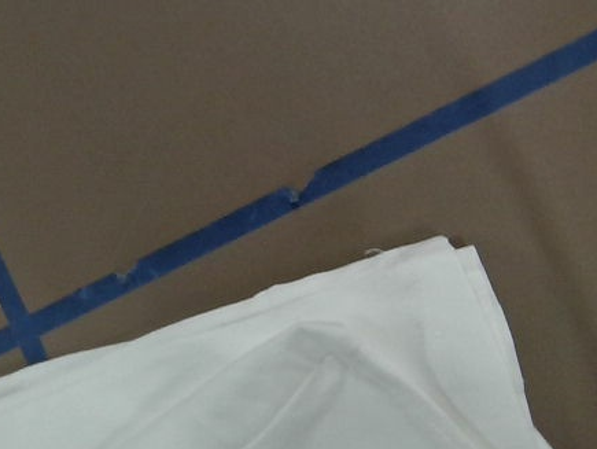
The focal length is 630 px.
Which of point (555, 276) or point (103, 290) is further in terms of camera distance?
point (103, 290)

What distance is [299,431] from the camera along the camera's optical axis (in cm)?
24.2

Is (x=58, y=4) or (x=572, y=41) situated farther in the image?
(x=58, y=4)

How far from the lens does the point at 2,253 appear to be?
9.97 inches

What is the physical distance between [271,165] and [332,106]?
0.104ft

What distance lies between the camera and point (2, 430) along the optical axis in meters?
0.258

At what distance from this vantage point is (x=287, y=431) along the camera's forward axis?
243mm

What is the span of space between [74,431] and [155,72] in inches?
5.76

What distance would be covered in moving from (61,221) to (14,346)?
0.055 meters

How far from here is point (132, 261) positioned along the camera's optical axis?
24.7 cm

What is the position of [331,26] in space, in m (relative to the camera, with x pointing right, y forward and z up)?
(0.012, 0.230, 0.072)

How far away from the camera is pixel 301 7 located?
230 mm

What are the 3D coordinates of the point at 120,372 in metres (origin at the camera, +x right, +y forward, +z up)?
(-0.070, 0.250, -0.058)

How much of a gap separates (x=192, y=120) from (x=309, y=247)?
6.6cm

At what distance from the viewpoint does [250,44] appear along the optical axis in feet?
0.769

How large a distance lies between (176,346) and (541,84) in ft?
0.542

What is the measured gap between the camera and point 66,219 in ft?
0.817

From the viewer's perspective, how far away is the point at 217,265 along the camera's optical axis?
9.54 inches

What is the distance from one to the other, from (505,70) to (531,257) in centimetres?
6.6

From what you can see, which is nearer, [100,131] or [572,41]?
[572,41]

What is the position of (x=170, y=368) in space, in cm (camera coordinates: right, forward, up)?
(-5.0, 24.8, -5.6)
